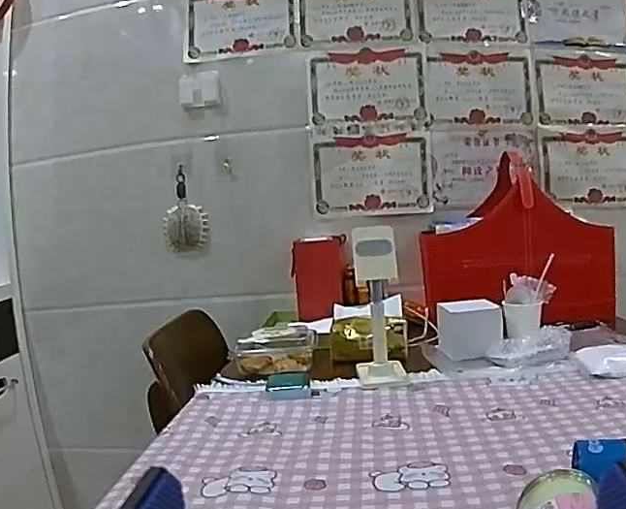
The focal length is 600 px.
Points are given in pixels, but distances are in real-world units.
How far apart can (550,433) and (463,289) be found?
1.970ft

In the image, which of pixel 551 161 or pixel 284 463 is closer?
pixel 284 463

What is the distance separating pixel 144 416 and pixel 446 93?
3.667 ft

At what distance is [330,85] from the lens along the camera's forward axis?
1391mm

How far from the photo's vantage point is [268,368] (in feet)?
3.28

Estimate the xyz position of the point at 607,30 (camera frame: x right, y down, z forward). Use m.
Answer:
(0.723, -0.589, 1.310)

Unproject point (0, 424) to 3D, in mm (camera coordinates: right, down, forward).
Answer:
(-818, 410, 1343)

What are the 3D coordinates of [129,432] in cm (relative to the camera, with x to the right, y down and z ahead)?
(-50.6, 46.7, 151.0)

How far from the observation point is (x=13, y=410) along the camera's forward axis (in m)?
1.41

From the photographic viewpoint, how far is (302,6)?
4.537ft

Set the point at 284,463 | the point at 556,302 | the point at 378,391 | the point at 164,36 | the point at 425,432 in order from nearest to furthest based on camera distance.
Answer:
the point at 284,463 → the point at 425,432 → the point at 378,391 → the point at 556,302 → the point at 164,36

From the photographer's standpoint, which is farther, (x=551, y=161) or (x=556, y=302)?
(x=551, y=161)

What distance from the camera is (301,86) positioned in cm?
139.8

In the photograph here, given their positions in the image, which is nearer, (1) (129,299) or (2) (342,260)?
(2) (342,260)

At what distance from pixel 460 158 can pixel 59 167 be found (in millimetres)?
1024

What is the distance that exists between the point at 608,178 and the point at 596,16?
16.74 inches

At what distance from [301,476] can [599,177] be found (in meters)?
1.12

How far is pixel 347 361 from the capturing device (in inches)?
40.12

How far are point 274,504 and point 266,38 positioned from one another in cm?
116.0

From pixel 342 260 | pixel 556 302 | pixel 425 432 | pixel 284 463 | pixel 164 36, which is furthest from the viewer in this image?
pixel 164 36

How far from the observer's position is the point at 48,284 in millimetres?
1501

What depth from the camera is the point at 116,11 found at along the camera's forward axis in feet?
4.68

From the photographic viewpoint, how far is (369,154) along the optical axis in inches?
54.93
